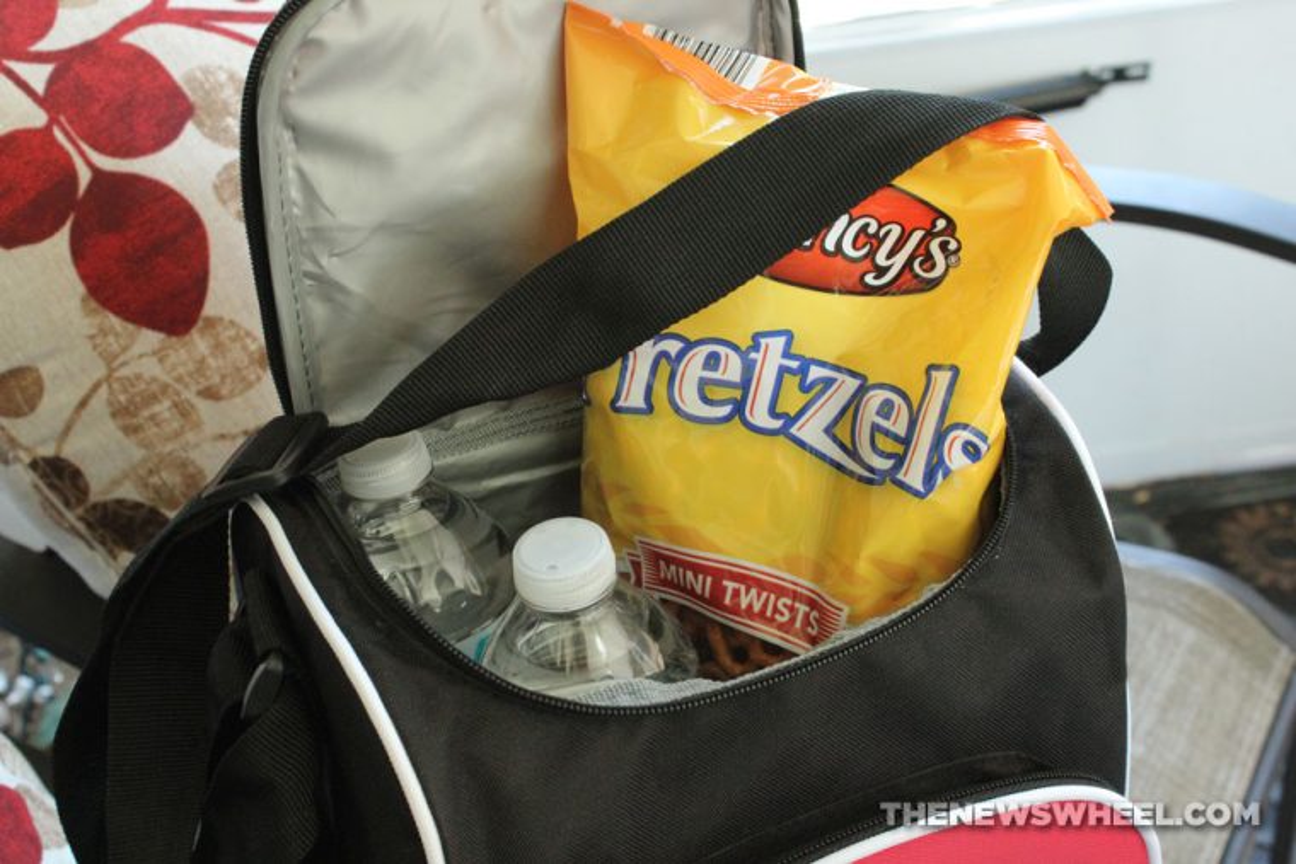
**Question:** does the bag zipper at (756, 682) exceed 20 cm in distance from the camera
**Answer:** Yes.

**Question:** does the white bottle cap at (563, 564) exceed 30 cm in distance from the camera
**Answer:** Yes.

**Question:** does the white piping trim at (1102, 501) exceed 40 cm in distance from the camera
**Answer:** Yes.

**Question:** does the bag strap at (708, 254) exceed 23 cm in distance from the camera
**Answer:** Yes.

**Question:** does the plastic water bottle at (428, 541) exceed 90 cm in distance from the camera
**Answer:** No.

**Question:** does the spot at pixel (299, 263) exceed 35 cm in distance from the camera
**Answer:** Yes.

